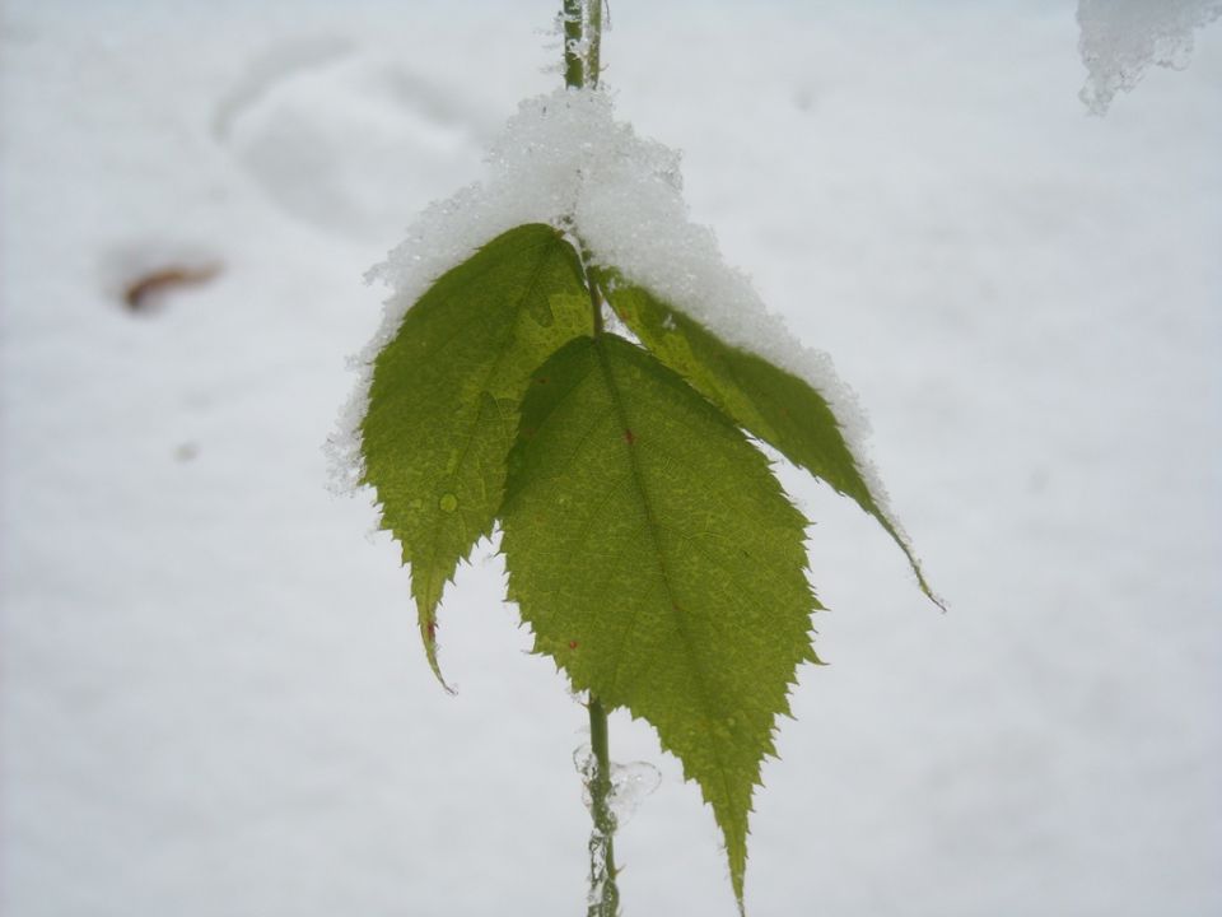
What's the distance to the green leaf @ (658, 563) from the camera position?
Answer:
It's 0.166 metres away.
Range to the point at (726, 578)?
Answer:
It's 0.165 metres away.
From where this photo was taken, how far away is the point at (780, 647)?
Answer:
The point at (780, 647) sits about 0.165 metres away.
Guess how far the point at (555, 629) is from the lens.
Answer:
Looks like 0.166 metres.
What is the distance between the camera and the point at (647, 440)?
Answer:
The camera is 0.166 metres from the point at (647, 440).
